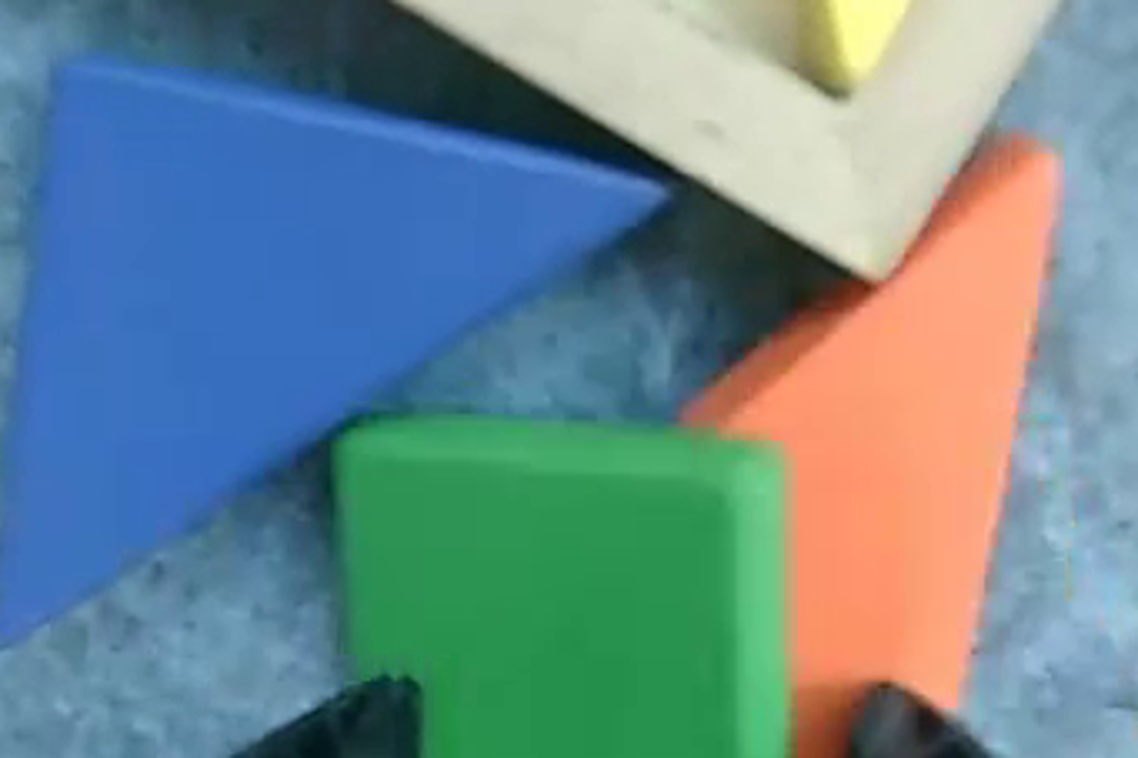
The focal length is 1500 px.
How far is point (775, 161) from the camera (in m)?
0.104
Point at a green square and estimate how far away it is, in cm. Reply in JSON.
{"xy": [579, 582], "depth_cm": 11.0}
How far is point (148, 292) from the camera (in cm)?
11.1
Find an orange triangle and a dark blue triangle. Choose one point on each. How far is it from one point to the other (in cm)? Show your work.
Orange triangle: at (889, 389), depth ≈ 11.1 cm
Dark blue triangle: at (251, 255), depth ≈ 11.0 cm
Difference across the image ≈ 4.8 cm
Depth difference = 11.1 - 11.0 = 0.1 cm
Straight-line distance = √(difference across the image² + depth difference²) = √(4.8² + 0.1²) = 4.8 cm
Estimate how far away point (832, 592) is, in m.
0.115
